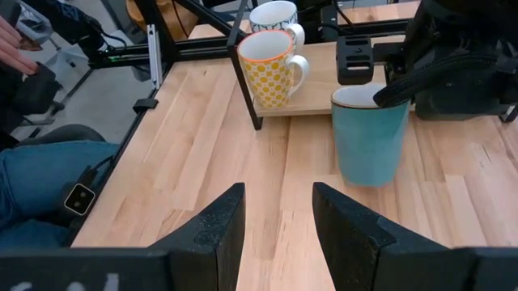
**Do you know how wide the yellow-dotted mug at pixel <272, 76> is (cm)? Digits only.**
8.4

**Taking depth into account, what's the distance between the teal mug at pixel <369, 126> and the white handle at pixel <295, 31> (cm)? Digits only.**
23.0

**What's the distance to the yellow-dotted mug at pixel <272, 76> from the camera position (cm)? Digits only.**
39.2

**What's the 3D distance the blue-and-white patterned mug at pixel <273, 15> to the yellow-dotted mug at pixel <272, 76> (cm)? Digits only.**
13.0

